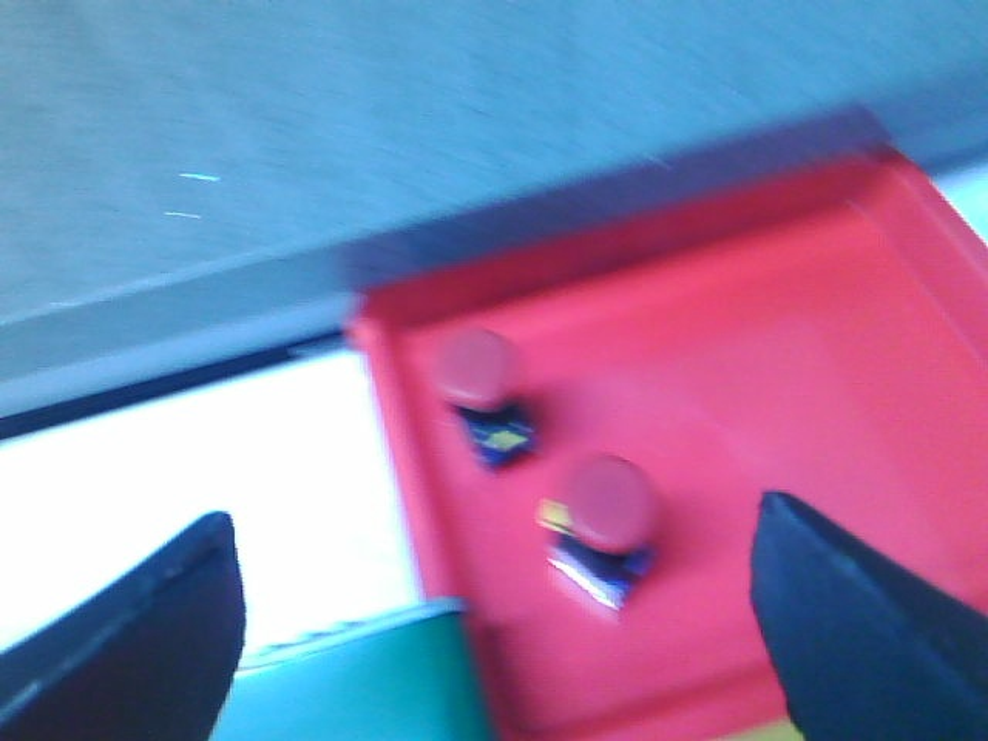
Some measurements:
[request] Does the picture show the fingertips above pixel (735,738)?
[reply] Yes.
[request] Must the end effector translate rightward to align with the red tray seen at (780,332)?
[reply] yes
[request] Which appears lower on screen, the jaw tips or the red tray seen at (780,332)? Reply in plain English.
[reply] In the picture, the jaw tips appear lower than the red tray seen at (780,332).
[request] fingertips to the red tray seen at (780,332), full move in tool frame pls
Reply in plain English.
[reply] The fingertips will meet the red tray seen at (780,332) after a gripper-frame move of 0.152 m right, 0.063 m down and 0.293 m forward.
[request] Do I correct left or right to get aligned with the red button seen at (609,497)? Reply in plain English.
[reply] With the gripper as reference, the red button seen at (609,497) sits to the right.
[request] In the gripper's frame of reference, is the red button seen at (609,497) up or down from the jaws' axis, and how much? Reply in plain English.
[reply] The TCP, moving up or down in the gripper's own frame to center on the red button seen at (609,497), needs to go 0.083 m down.
